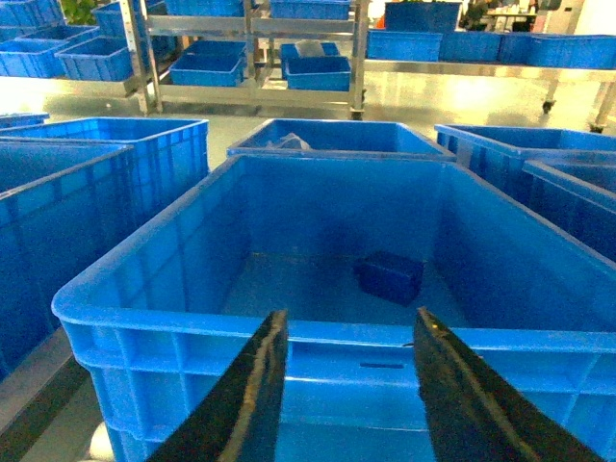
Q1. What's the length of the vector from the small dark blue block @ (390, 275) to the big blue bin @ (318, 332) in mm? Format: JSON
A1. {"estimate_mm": 326}

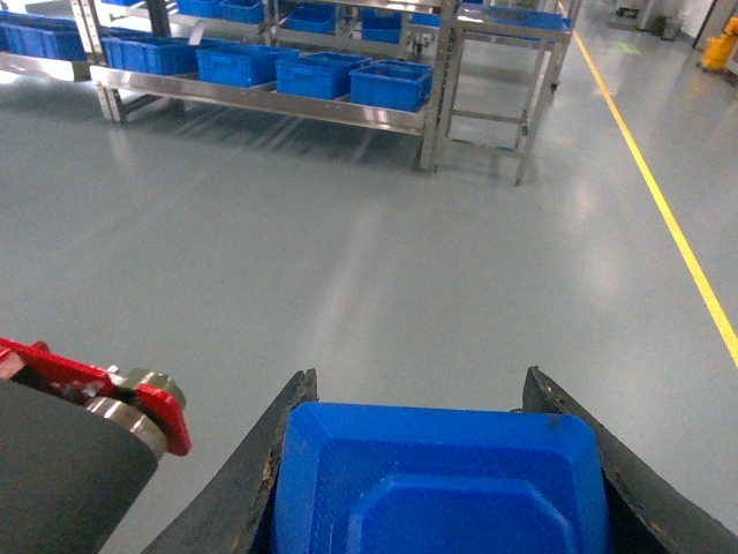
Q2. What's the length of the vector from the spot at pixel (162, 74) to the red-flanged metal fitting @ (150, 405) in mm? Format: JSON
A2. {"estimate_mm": 2582}

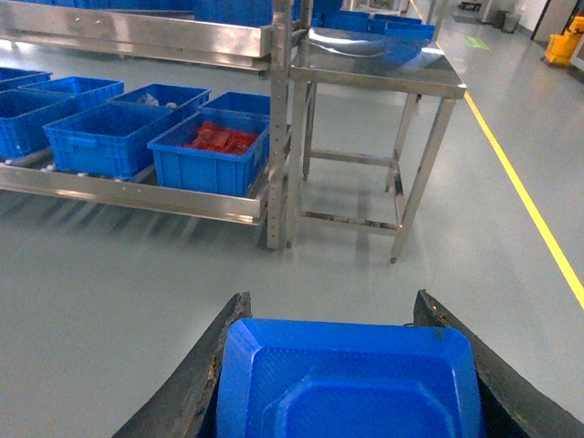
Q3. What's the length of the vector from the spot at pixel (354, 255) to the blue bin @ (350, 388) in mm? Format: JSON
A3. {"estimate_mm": 1607}

